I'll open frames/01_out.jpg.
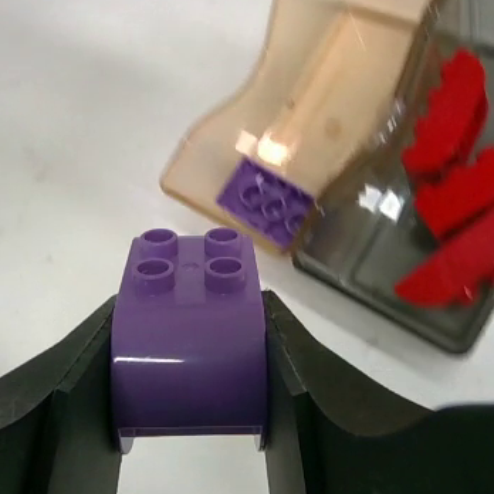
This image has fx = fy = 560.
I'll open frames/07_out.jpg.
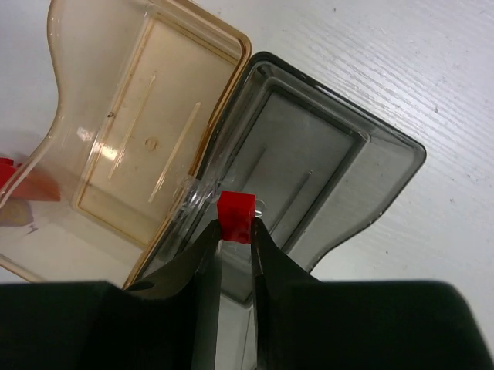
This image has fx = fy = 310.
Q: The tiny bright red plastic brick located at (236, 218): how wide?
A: 16mm
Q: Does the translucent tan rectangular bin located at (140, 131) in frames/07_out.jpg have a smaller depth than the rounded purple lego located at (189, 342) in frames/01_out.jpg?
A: No
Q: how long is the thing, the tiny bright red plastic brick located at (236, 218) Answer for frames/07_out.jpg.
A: 24mm
